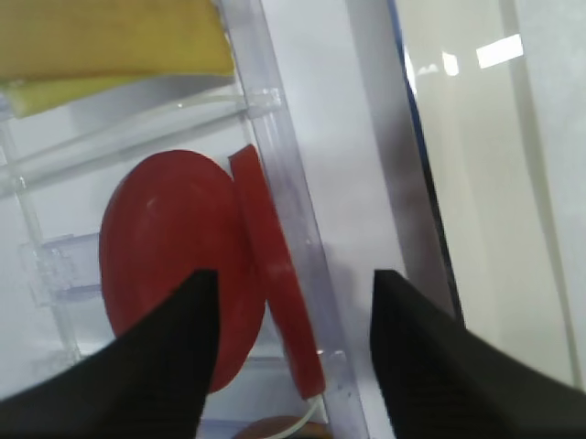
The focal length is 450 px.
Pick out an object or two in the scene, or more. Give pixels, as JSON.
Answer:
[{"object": "tomato slices", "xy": [197, 265]}, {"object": "rack", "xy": [287, 229]}]

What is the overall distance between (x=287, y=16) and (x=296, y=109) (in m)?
0.036

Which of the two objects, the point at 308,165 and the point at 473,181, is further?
the point at 308,165

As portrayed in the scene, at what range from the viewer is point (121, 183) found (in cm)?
14.4

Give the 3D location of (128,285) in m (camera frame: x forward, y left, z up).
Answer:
(0.135, 0.050, -0.026)

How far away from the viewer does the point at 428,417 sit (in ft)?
0.255

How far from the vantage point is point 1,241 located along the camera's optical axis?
0.284m

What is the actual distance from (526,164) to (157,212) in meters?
0.125

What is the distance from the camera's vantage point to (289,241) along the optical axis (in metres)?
0.200

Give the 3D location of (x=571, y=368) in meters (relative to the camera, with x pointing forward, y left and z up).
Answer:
(0.160, -0.099, -0.060)

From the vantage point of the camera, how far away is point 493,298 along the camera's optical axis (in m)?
0.166

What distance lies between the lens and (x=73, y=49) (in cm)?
13.6

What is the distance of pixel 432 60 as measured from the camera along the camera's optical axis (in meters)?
0.158

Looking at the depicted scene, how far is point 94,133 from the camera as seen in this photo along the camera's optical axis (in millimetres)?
234

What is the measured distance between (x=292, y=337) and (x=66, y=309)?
19.7 cm

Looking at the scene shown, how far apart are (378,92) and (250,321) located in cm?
10.3

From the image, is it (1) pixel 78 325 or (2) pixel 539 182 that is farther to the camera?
(1) pixel 78 325

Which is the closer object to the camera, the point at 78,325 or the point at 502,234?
the point at 502,234
